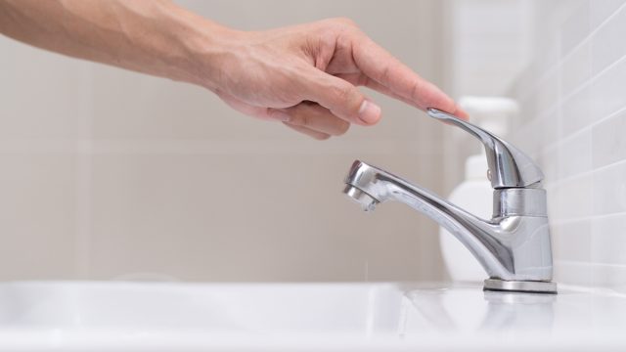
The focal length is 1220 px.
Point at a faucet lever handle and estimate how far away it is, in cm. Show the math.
Position in the image: (499, 155)
Edges: (430, 108), (536, 183)
Span in the image = √((536 − 430)² + (183 − 108)²) = 130 px
Real span ≈ 8.9 cm
Depth = focal length × real span ÷ span in the image = 1220 × 8.9 ÷ 130 = 83.5 cm
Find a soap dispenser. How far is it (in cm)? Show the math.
Position in the image: (474, 185)
Edges: (455, 281), (492, 97)
Span in the image = √((492 − 455)² + (281 − 97)²) = 188 px
Real span ≈ 16.0 cm
Depth = focal length × real span ÷ span in the image = 1220 × 16.0 ÷ 188 = 103.8 cm
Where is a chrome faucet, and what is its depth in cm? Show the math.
Position in the image: (482, 238)
Edges: (355, 161), (551, 247)
Span in the image = √((551 − 355)² + (247 − 161)²) = 214 px
Real span ≈ 14.6 cm
Depth = focal length × real span ÷ span in the image = 1220 × 14.6 ÷ 214 = 83.2 cm
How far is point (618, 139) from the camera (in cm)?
82.4
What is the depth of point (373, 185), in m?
0.82
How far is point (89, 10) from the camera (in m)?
0.94
